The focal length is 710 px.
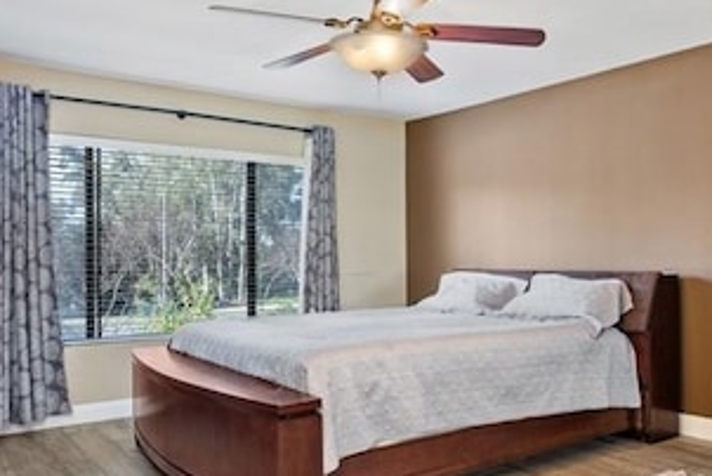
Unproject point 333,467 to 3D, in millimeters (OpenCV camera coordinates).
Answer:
(-80, 938, 2890)

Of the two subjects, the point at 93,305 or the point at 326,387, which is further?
the point at 93,305

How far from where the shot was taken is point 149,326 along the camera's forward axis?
5.53 meters

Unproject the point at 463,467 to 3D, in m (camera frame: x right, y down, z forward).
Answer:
(0.53, 1.13, 3.41)

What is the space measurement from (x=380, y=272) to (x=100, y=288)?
7.87ft

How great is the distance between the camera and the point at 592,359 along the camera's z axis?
402cm

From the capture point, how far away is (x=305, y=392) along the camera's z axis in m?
2.97

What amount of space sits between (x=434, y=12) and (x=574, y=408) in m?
2.30

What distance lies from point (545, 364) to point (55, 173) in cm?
355

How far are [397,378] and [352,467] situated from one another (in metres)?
0.44

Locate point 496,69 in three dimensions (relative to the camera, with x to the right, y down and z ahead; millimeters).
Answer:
(980, -1148, 4872)

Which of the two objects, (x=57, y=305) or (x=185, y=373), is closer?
(x=185, y=373)

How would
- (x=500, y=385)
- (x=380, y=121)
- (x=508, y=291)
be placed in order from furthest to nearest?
(x=380, y=121)
(x=508, y=291)
(x=500, y=385)

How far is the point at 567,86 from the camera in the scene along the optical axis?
5.21 m

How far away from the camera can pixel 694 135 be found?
4335mm

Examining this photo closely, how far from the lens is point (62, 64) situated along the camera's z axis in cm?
506

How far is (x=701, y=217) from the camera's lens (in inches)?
169

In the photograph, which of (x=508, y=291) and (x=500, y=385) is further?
(x=508, y=291)

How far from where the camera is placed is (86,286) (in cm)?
530

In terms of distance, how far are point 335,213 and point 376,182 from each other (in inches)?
22.8

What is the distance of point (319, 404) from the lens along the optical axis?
9.56ft

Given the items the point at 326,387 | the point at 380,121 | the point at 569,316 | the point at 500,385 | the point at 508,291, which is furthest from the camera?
the point at 380,121

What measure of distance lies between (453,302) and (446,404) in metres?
1.79
